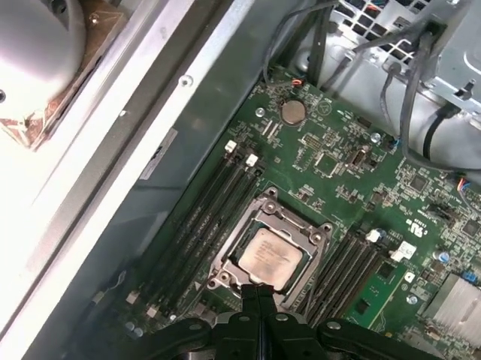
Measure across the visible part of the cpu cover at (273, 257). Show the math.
Physical size ≈ 7.8 cm
Edge pixels: (231, 231), (309, 280)
Apparent size = sqrt((309 - 231)^2 + (280 - 231)^2) = 92 px
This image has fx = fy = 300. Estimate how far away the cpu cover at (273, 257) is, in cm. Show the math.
Depth = focal length * physical size / apparent size = 300 * 7.8 / 92 = 25.4 cm
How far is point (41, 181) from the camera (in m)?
0.286
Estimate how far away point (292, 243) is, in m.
0.248
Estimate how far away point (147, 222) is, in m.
0.227
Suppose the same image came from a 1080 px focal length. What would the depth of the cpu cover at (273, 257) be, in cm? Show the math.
Depth = focal length * physical size / apparent size = 1080 * 7.8 / 92 = 91.6 cm
